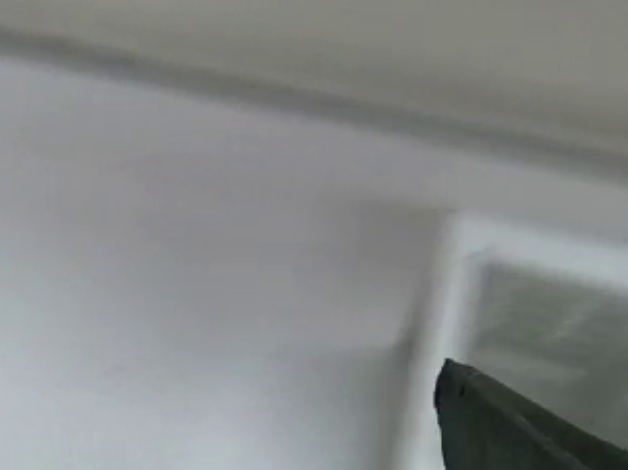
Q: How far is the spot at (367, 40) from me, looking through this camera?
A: around 450 mm
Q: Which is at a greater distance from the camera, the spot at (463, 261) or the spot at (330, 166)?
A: the spot at (330, 166)
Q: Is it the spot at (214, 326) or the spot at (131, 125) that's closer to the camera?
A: the spot at (214, 326)
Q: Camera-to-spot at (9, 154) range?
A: around 458 mm
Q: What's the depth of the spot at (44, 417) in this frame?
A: around 381 mm
